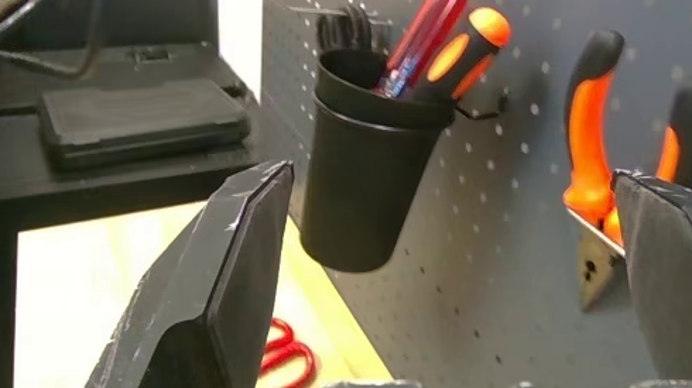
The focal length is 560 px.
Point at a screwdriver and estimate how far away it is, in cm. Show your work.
Location: (470, 51)
Edges: (429, 101), (501, 14)
Size in pixels = √((501 - 429)² + (101 - 14)²) = 113 px
Physical size ≈ 5.7 cm
Depth = focal length · physical size / size in pixels = 560 · 5.7 / 113 = 28.2 cm
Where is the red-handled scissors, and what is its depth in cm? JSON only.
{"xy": [283, 350], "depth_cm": 51.7}
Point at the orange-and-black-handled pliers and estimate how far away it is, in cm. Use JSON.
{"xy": [685, 150], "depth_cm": 18.8}
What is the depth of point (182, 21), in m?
1.529
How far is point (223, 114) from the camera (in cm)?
104.8
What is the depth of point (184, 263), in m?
0.087
